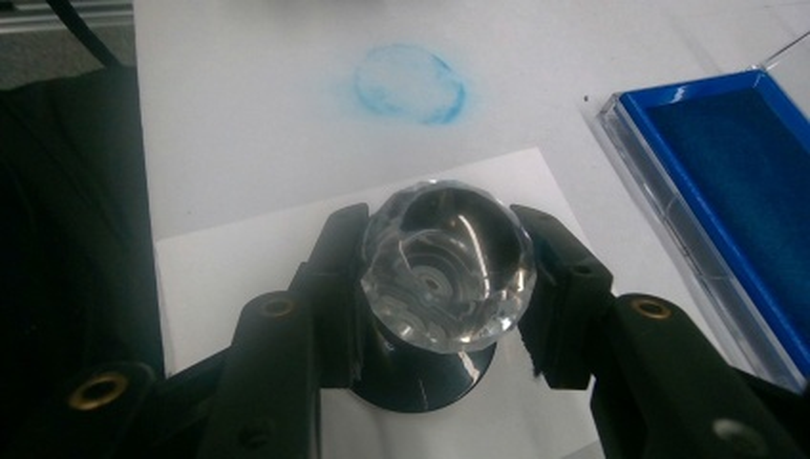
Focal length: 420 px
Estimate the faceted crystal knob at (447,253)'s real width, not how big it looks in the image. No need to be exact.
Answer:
Around 4 cm across.
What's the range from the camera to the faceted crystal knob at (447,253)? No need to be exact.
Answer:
I'd say 9 cm.
